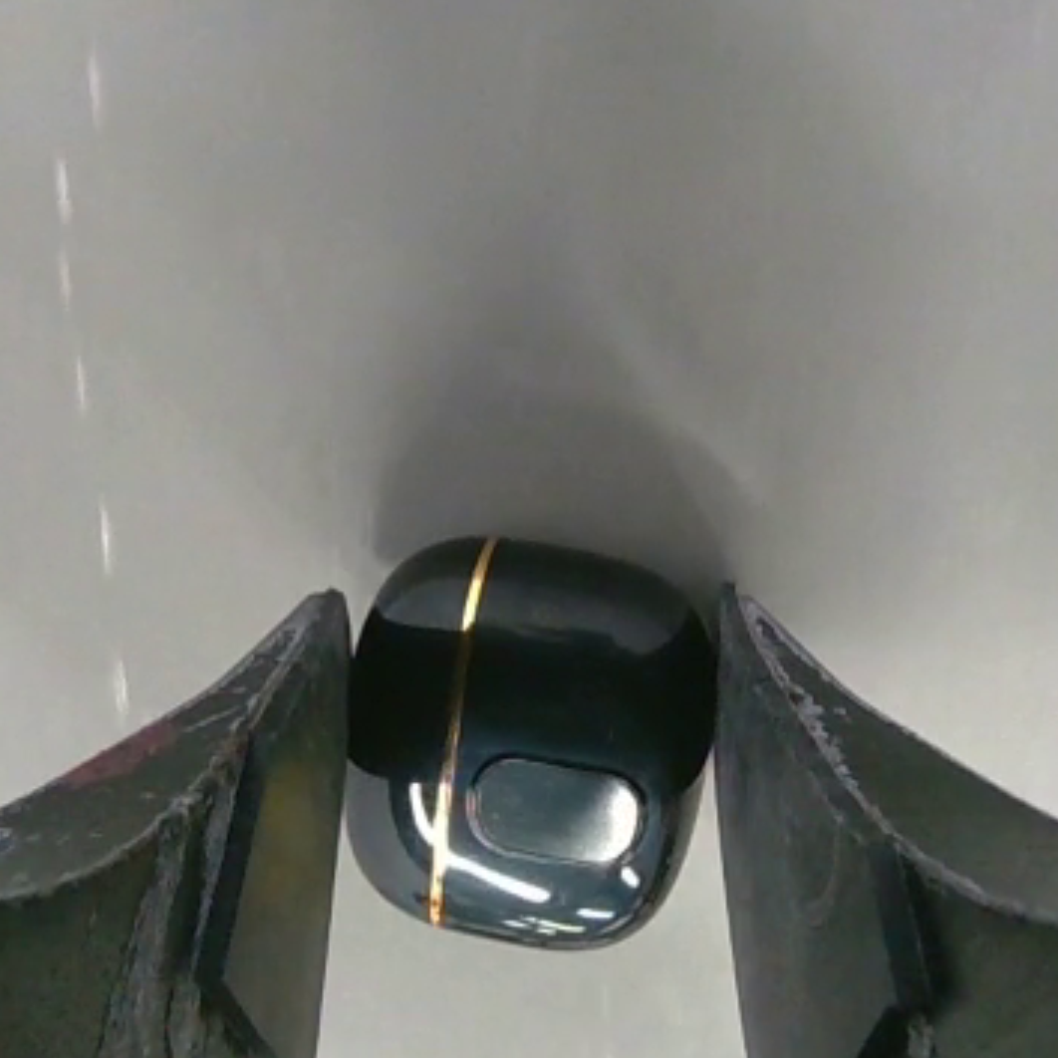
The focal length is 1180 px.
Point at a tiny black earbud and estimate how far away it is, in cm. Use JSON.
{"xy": [533, 682], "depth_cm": 12.8}
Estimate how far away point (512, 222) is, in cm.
13.3
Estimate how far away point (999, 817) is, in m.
0.08
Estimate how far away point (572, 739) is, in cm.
12.8
